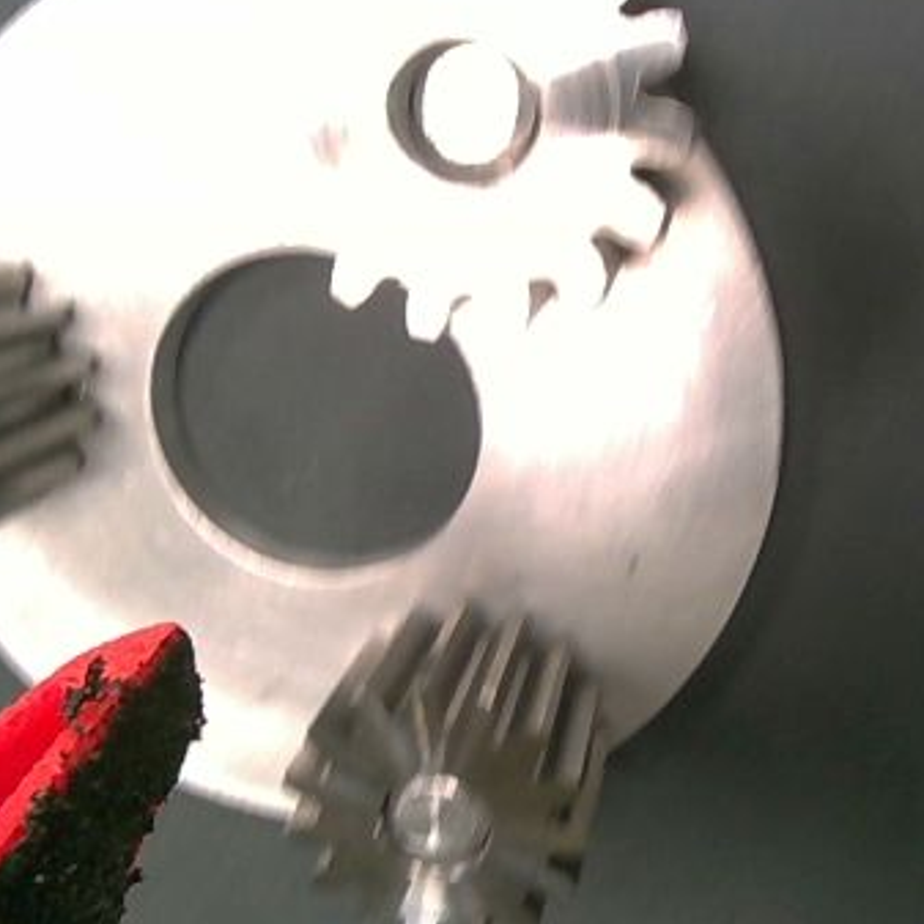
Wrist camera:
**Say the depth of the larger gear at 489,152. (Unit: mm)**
133 mm.

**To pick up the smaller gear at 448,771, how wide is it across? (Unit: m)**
0.040 m.

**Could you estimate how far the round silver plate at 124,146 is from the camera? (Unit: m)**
0.143 m.

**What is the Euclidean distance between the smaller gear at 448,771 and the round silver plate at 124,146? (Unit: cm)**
9.4 cm.

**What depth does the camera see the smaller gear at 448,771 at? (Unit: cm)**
13.1 cm.

